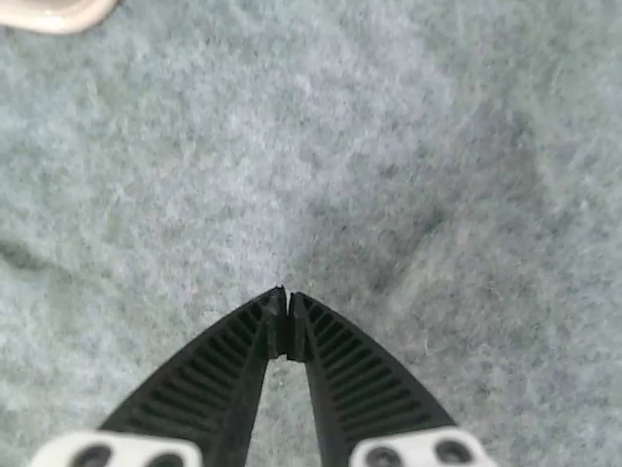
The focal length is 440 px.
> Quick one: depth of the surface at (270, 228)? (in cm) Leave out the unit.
13.9
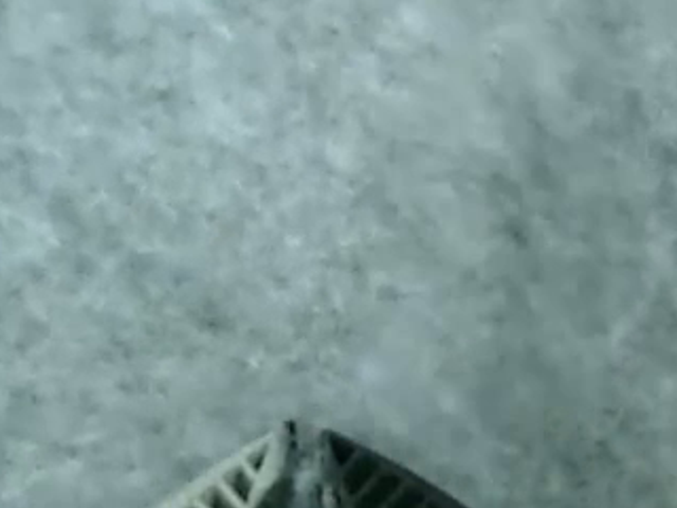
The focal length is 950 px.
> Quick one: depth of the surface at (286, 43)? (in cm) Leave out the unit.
11.7
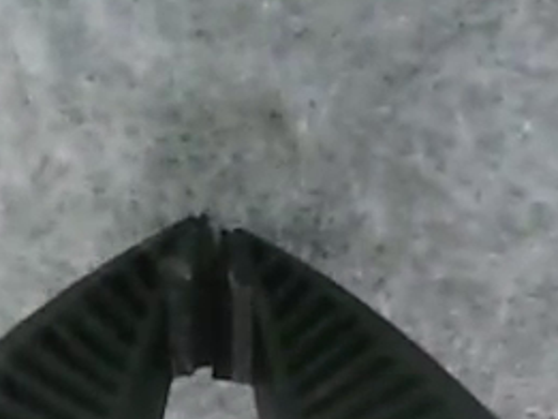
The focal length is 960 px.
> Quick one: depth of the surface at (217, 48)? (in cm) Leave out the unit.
11.8
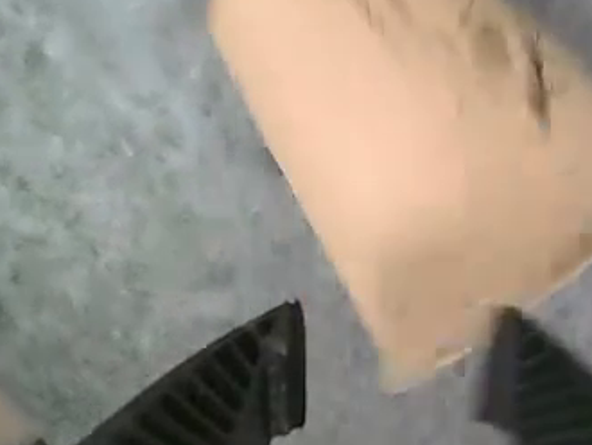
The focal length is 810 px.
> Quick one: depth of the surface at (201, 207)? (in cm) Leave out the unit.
23.6
